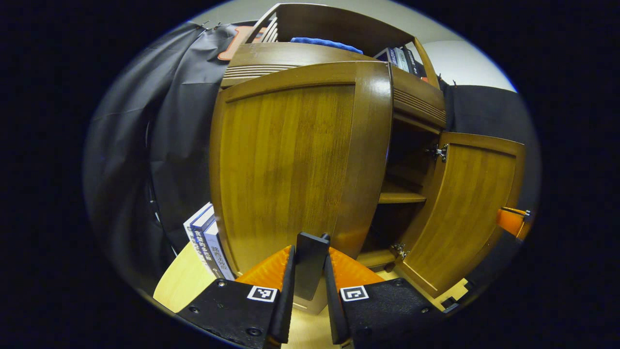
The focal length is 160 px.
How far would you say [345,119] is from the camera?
0.406ft

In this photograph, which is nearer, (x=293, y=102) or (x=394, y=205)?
(x=293, y=102)

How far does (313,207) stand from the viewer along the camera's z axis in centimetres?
15.4

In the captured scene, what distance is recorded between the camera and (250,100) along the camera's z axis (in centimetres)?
17.1

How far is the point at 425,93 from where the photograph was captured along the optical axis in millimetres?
248

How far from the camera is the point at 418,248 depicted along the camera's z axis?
1.095 feet

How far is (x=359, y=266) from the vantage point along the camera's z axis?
91 mm

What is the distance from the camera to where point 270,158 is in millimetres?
173

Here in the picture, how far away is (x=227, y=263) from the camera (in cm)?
33.9

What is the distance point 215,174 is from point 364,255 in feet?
1.793

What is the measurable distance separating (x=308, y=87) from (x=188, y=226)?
435 mm

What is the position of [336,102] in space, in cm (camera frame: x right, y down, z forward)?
(2.4, -7.6, 12.4)

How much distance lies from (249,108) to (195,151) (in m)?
0.523

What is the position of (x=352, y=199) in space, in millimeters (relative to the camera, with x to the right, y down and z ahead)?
(37, 23, 130)

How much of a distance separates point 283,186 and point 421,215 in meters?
0.419

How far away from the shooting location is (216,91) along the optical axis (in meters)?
0.477

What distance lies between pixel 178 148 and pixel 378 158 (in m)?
0.680

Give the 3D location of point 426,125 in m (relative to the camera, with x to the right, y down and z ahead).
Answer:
(0.285, -0.143, 0.280)

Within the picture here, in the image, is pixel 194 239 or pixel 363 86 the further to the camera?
pixel 194 239

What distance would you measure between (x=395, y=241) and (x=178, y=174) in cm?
90.8

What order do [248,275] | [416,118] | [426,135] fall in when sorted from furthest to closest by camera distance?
[426,135] → [416,118] → [248,275]

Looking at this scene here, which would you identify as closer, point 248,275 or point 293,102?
point 248,275

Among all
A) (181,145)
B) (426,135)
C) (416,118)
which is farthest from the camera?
(181,145)
